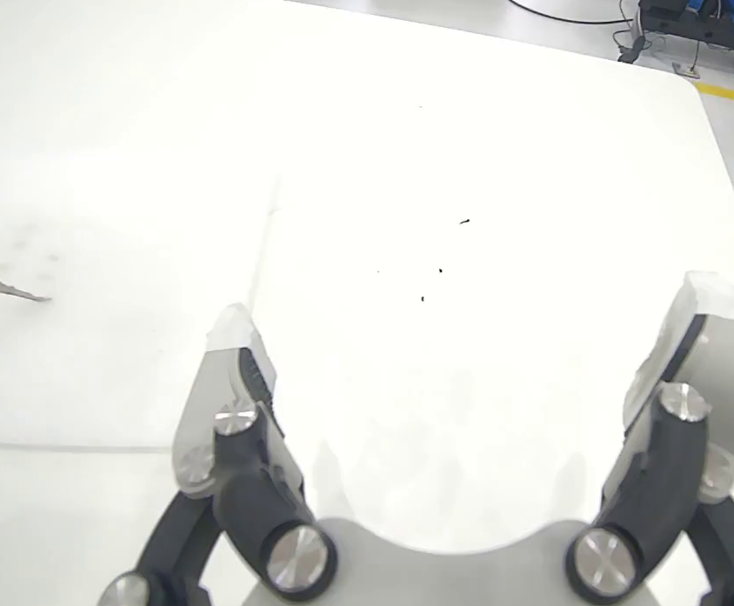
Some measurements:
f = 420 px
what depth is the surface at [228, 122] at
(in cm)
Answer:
Approx. 32.6 centimeters
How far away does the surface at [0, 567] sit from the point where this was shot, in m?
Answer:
Approx. 0.182 meters
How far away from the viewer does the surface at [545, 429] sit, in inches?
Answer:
Approx. 7.9 inches
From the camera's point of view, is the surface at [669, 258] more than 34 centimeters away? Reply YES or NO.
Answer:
NO
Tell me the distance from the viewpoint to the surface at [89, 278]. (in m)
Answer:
Approx. 0.251 meters
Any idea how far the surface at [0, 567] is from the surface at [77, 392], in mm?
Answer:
Approx. 76 millimeters
